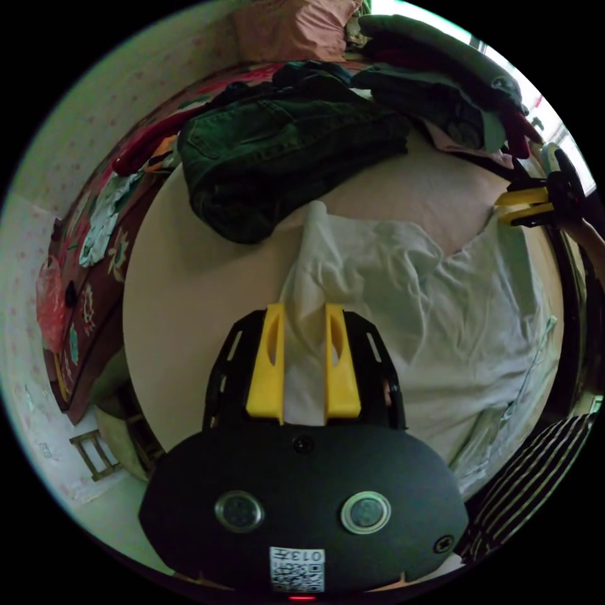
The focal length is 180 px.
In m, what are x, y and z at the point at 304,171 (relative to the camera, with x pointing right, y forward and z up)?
(-0.001, 0.153, 0.141)

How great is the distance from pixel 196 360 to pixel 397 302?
228 millimetres

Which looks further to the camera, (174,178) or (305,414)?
(174,178)

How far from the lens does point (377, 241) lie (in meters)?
0.174

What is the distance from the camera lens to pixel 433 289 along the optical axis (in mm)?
169

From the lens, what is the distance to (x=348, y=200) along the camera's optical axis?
186 mm

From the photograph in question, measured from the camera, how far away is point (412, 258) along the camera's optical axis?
0.537 ft

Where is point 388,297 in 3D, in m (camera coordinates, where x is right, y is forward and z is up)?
(0.079, 0.158, 0.009)

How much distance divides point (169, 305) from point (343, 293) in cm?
21.5

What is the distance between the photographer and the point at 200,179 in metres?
0.118

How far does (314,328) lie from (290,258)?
0.253 ft

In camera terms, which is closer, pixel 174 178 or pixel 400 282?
pixel 400 282

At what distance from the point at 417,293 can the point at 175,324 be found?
0.275 metres

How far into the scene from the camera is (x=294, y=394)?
169mm

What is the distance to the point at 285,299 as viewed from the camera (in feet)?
0.571

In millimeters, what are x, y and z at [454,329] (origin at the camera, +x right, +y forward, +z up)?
(174, 163, -26)

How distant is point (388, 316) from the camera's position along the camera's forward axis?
164mm

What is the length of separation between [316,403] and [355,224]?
198 millimetres

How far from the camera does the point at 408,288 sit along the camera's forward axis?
0.487 ft

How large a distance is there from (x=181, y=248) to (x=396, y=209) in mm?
281

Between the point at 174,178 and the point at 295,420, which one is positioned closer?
the point at 295,420
